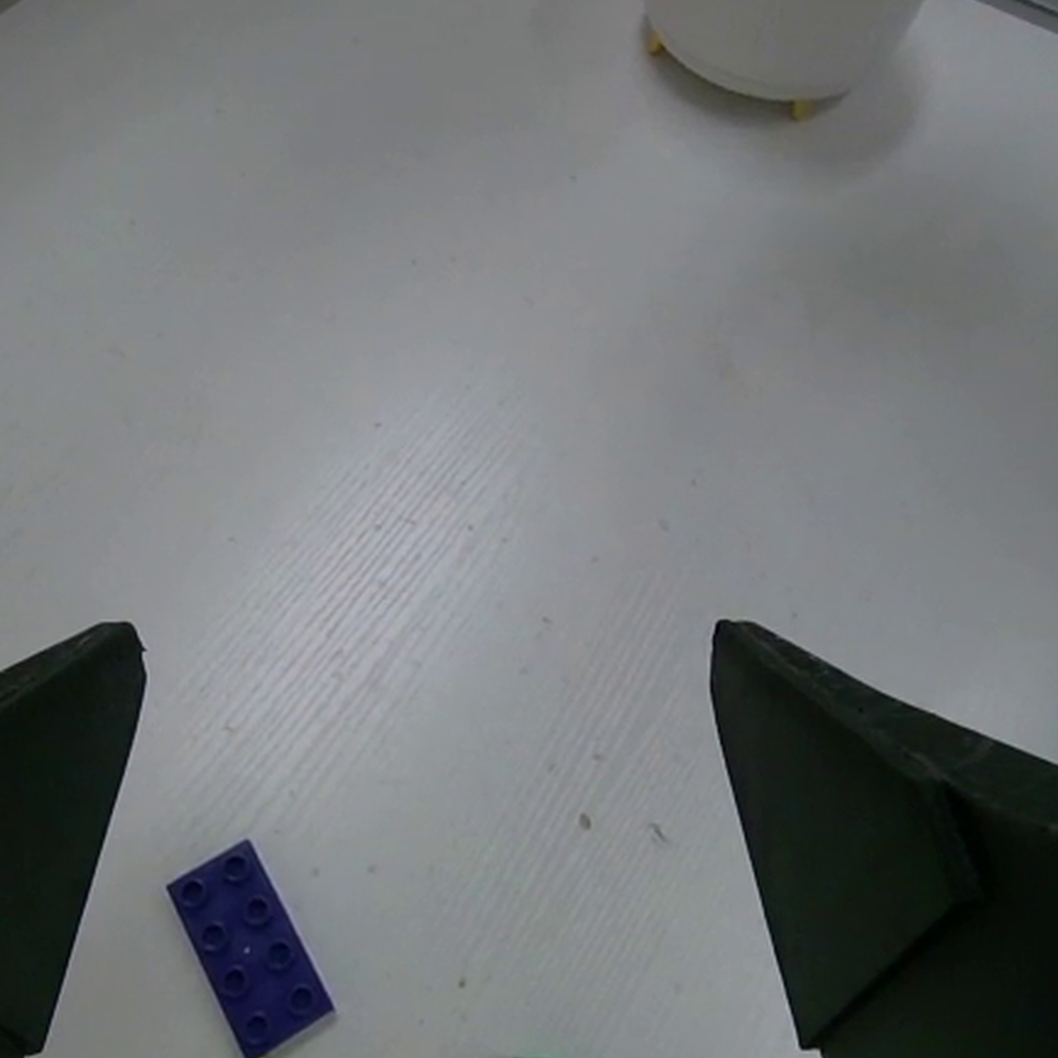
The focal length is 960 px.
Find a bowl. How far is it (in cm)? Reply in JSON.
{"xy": [782, 20], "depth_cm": 46.9}
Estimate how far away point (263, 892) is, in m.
0.33
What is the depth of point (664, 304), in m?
0.46
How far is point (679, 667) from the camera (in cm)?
37.9
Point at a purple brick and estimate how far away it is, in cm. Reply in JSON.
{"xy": [251, 946], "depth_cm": 31.7}
